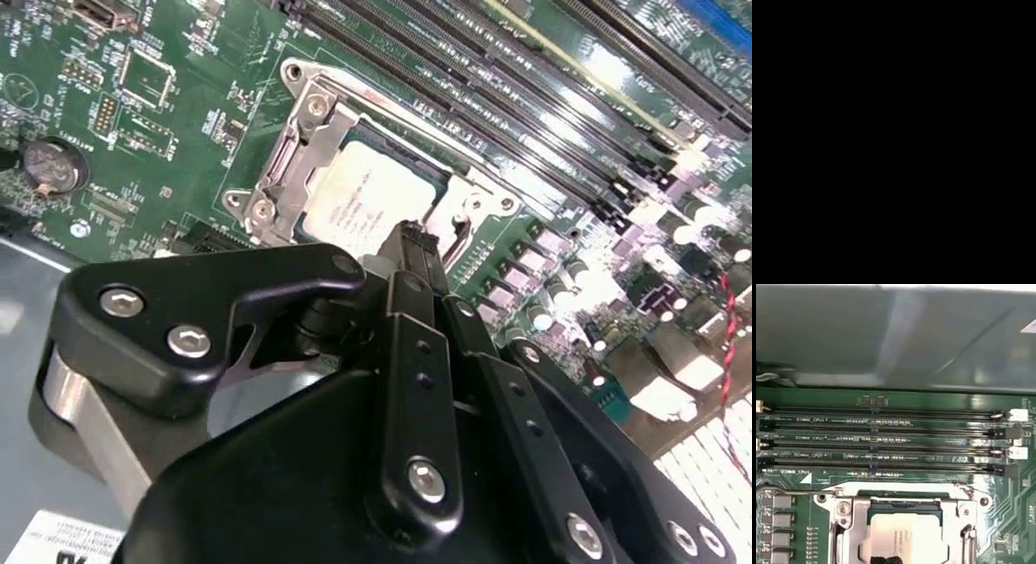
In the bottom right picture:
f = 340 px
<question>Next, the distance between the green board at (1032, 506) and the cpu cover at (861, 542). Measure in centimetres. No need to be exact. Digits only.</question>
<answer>10</answer>
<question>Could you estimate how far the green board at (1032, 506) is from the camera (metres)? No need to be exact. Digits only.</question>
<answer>0.21</answer>
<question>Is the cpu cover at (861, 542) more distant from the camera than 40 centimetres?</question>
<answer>No</answer>
